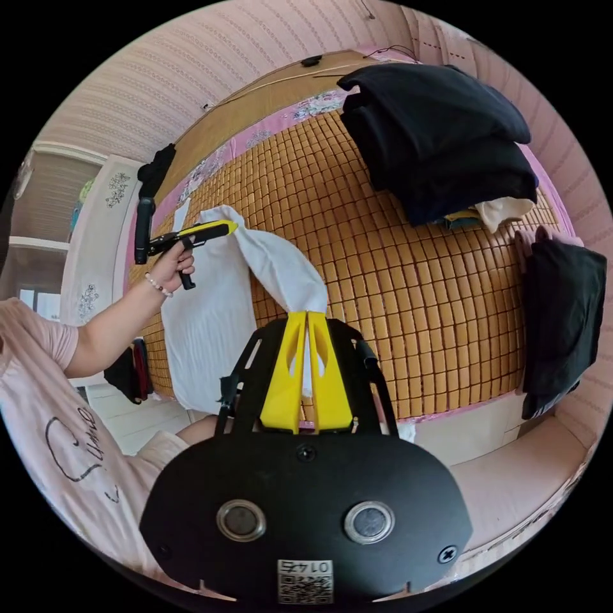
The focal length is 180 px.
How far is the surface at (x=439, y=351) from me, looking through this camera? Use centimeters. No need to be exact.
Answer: about 27cm
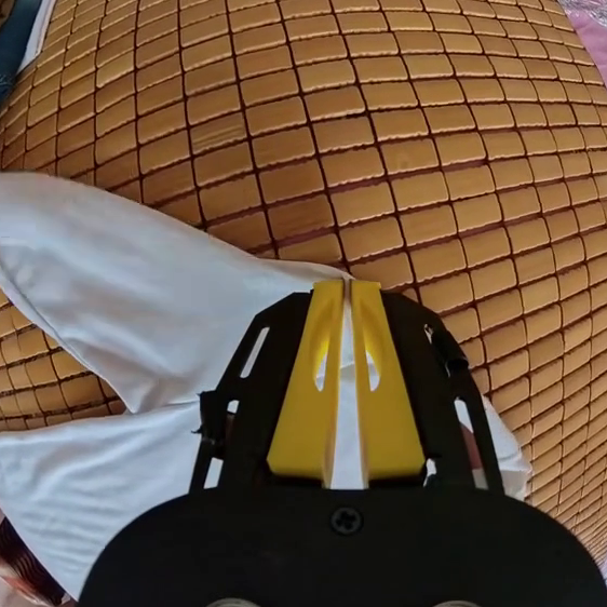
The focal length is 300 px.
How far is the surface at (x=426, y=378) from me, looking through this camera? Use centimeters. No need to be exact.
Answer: about 7cm
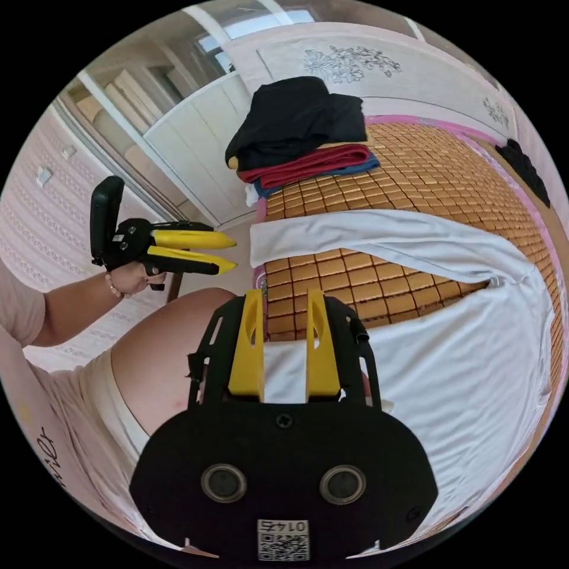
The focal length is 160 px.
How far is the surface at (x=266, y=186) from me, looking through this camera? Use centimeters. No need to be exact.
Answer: about 37cm
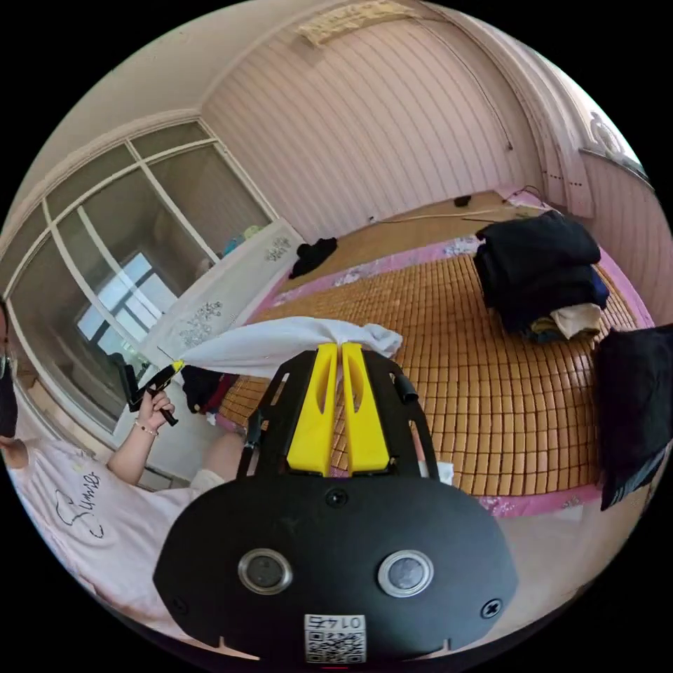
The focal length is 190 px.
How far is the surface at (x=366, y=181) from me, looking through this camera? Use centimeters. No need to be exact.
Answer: about 135cm
